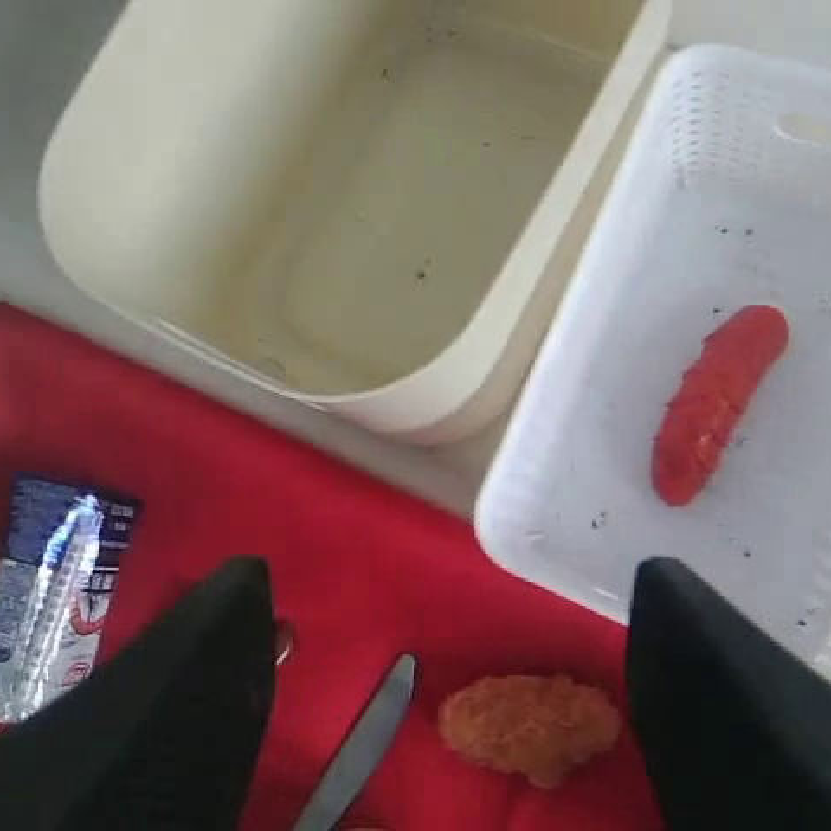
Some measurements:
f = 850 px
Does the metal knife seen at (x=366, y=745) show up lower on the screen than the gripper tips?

yes

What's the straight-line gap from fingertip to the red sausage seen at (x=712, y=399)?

25.7 cm

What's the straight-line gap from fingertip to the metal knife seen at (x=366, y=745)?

28.1 cm

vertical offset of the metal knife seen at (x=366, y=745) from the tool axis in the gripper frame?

down by 20.3 cm

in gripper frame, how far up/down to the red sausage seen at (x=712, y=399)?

down by 5.6 cm

